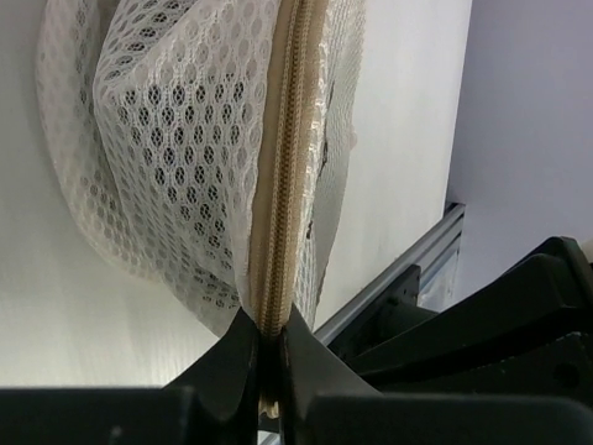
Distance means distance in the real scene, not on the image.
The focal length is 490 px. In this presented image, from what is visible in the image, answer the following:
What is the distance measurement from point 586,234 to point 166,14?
0.66m

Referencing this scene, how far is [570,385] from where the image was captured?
14.2 centimetres

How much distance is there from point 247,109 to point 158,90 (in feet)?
0.09

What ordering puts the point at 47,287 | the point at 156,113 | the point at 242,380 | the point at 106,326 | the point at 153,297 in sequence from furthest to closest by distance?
the point at 153,297 > the point at 106,326 > the point at 47,287 > the point at 156,113 > the point at 242,380

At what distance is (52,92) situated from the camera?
154 mm

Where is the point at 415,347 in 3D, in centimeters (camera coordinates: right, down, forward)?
(4.4, 4.6, 17.7)

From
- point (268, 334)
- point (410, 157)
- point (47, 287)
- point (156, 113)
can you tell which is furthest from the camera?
point (410, 157)

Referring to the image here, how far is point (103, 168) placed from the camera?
167 millimetres

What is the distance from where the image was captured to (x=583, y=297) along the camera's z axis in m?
0.16

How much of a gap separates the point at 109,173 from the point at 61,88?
3.1cm

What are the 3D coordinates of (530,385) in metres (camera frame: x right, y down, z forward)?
(0.072, 0.050, 0.149)

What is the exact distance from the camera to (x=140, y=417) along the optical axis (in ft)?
0.10

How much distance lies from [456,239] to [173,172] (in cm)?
63.7

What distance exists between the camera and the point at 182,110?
133 millimetres

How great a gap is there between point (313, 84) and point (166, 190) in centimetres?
5.5

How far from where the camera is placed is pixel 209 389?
0.253ft

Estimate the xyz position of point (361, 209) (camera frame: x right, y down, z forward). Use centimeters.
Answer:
(5.3, -1.0, 40.5)

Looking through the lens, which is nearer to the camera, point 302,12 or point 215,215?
point 302,12

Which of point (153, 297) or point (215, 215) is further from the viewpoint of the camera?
point (153, 297)

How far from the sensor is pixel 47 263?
17.1 cm

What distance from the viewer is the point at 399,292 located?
50.3 cm

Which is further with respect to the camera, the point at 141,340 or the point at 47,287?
the point at 141,340

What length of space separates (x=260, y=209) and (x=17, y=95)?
9.6cm
